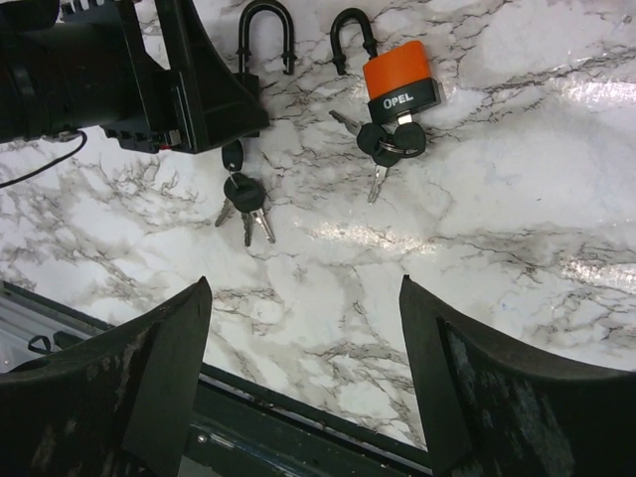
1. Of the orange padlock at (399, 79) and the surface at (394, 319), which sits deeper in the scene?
The surface at (394, 319) is more distant.
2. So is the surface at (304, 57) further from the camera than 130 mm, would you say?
Yep
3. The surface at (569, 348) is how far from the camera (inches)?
Around 10.6 in.
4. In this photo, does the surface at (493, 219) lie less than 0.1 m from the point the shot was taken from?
Nope
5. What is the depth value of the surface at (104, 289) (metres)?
It's about 0.502 m away.
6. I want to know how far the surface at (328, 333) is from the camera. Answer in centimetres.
The depth is 36.0 cm.
